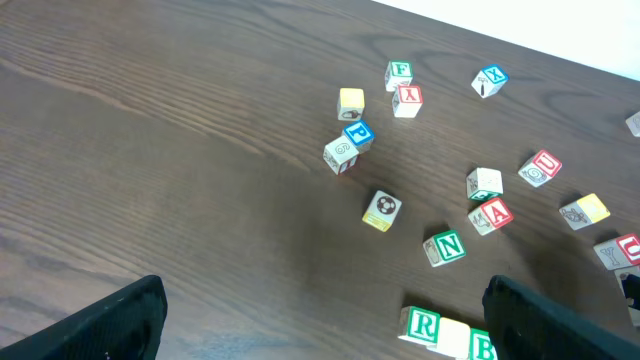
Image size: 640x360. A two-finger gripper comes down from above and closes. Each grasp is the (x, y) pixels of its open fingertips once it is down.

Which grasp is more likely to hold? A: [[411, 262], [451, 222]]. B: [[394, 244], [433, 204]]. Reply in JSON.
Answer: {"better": "A", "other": "misses"}

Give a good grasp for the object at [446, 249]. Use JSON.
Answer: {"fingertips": [[437, 229], [442, 274]]}

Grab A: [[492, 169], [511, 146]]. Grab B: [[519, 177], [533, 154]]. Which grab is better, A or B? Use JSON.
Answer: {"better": "B", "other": "misses"}

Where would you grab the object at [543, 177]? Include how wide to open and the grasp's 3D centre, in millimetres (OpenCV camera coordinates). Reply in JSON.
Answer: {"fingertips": [[514, 159], [554, 183]], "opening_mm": 57, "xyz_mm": [277, -11, 421]}

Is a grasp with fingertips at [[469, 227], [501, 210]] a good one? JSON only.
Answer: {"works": true}

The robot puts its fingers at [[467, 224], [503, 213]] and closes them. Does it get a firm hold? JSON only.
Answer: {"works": true}

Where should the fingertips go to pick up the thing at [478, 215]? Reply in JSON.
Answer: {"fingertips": [[467, 205], [490, 240]]}

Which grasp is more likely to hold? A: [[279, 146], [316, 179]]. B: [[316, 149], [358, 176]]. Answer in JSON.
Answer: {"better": "B", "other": "misses"}

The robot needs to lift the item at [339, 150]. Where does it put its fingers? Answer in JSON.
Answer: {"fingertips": [[332, 137], [365, 165]]}

